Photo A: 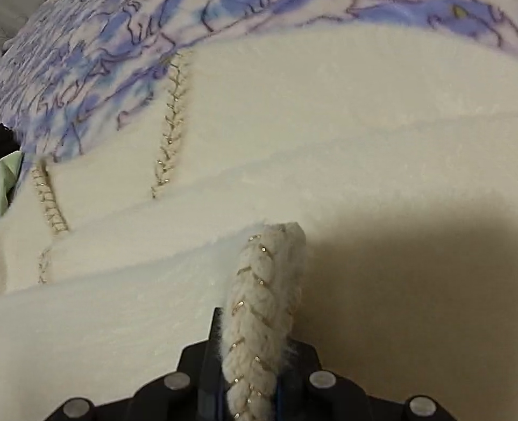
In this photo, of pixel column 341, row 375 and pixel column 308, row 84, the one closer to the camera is pixel column 341, row 375.
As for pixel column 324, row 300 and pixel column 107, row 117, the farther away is pixel column 107, row 117.
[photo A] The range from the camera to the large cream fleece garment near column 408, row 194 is 121 mm.
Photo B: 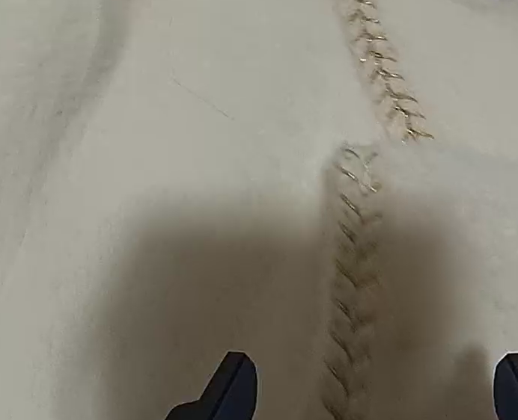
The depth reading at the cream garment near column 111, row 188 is 161 mm.
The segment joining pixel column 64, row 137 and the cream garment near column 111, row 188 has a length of 32 mm.
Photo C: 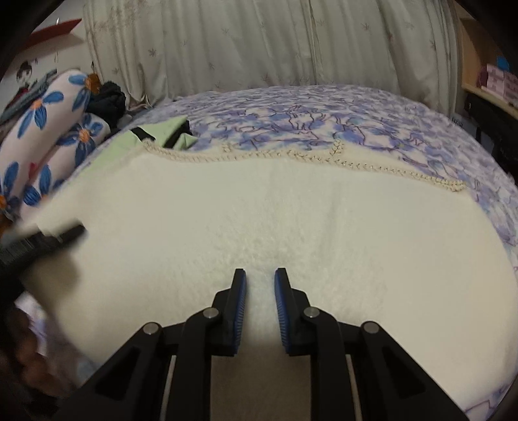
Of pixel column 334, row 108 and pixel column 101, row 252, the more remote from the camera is pixel column 334, row 108.
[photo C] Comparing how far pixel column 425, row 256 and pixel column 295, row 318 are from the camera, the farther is pixel column 425, row 256.
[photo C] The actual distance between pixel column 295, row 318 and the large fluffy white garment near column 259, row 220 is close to 96 mm.
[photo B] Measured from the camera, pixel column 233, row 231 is 153 mm away.
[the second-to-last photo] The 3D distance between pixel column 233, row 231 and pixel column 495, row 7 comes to 153 mm.
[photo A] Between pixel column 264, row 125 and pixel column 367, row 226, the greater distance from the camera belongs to pixel column 264, row 125.
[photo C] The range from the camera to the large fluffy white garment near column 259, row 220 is 162 mm.
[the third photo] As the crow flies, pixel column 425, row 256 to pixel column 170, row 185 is 270 mm.
